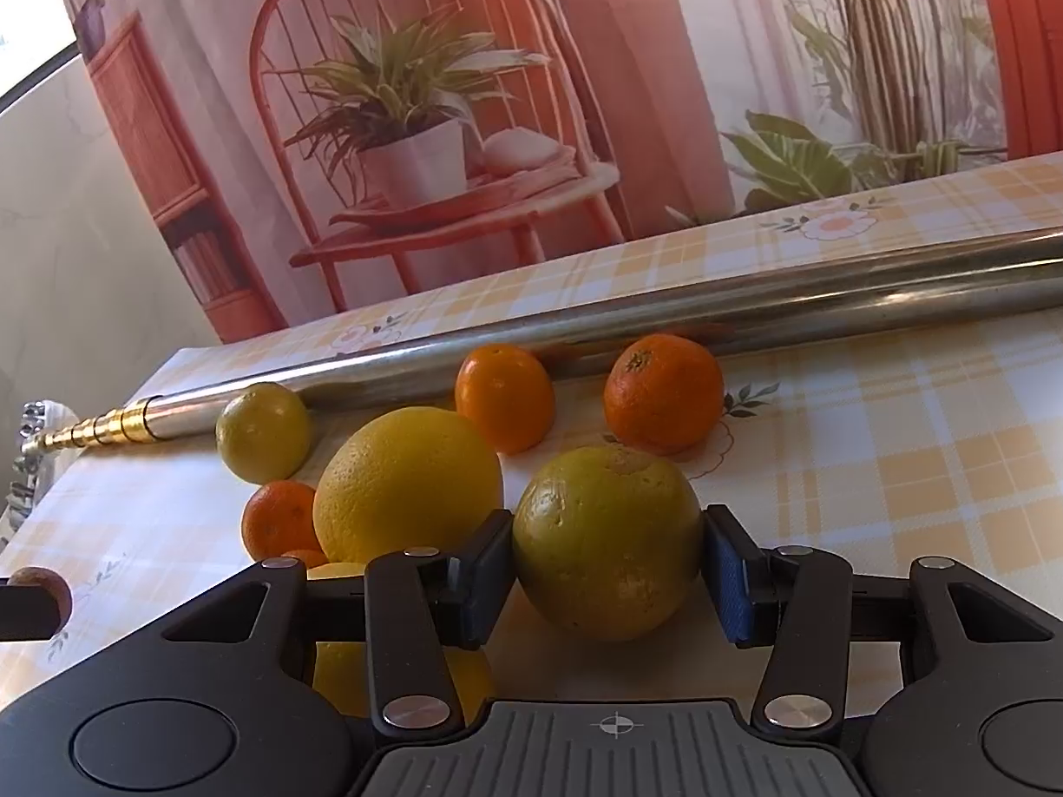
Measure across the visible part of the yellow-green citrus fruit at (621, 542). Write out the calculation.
True size ≈ 3.7 cm
Endpoints: (514, 542), (700, 542)
Apparent size = 700 − 514 = 186 px
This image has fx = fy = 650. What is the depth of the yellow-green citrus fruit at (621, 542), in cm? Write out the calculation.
Depth = focal length × true size / apparent size = 650 × 3.7 / 186 = 12.9 cm
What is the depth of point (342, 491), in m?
0.172
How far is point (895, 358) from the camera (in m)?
0.212
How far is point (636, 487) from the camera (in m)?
0.124
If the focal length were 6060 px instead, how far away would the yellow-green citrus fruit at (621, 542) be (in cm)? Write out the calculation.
Depth = focal length × true size / apparent size = 6060 × 3.7 / 186 = 120.5 cm
